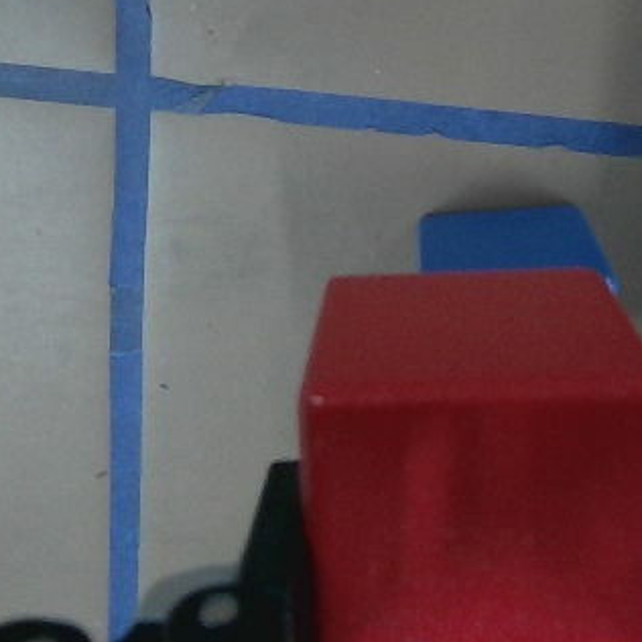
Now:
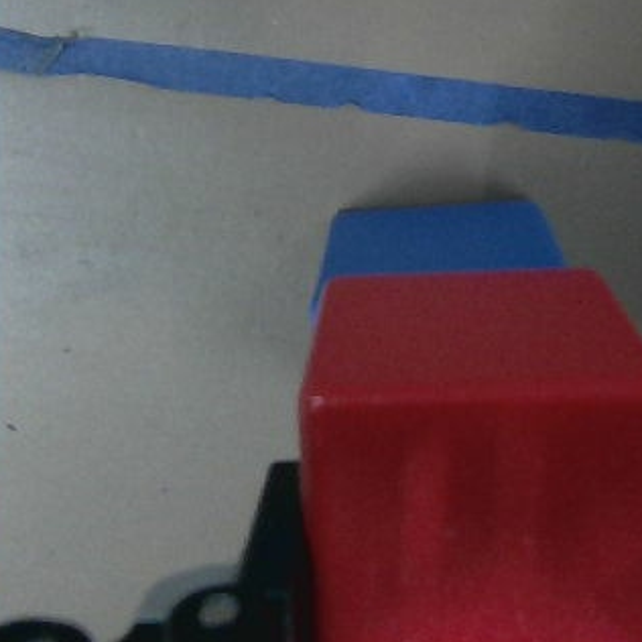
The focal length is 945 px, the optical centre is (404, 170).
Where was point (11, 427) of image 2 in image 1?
[163, 386]
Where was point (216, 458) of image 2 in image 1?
hidden
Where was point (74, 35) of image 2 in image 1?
[221, 83]
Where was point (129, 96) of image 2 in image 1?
[263, 129]
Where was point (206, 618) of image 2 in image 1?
on the gripper
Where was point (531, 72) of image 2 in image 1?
[575, 107]
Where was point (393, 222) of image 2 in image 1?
[469, 224]
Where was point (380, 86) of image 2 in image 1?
[458, 119]
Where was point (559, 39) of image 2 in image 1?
[597, 82]
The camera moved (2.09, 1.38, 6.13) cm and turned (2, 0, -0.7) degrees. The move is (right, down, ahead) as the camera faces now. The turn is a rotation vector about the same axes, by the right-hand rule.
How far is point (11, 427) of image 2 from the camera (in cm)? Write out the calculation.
Match in image 1: (163, 386)
Lens distortion: small
Without the rotation = (163, 386) rotated by (-2, 0, 0.7) degrees = (158, 418)
Shift in x = 158 − 11 = 147 px
Pixels from centre = 158 − 404 = -246 px
Depth = (focal length × move right − pixels from centre × move ahead) / shift = (945 × 2.09 − (-246) × 6.13) / 147 = (1975.05 − (-1507.98)) / 147 = 3483.03 / 147 = 23.7 cm
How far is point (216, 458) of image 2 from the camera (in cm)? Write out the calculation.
Match in image 1: hidden, so can't triangulate
Depth ≈ 23.8 cm
